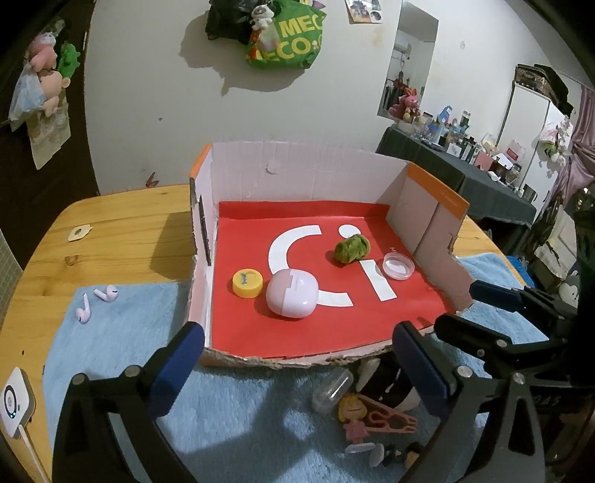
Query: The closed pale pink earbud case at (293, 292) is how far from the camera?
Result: 19.2 cm
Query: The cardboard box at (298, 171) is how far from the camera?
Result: 28.0 cm
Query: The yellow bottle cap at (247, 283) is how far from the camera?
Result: 21.0 cm
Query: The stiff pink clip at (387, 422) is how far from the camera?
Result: 13.3 cm
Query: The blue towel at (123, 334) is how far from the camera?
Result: 15.9 cm
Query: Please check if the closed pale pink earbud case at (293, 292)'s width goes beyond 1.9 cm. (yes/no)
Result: Yes
